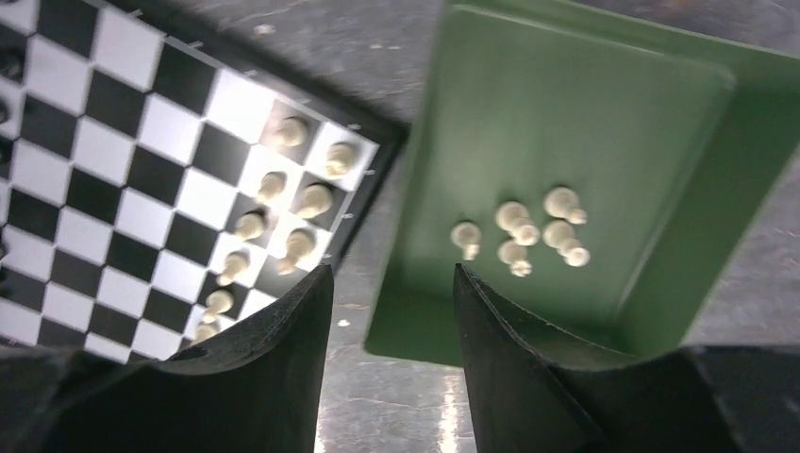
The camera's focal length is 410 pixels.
- Euclidean distance to the chequered board near [134, 132] from fingertips (centimeters): 19.1
- depth of the green tray near [615, 106] (centimeters): 24.0
- sideways alignment to the green tray near [615, 106] (centimeters; positive means right): +13.2
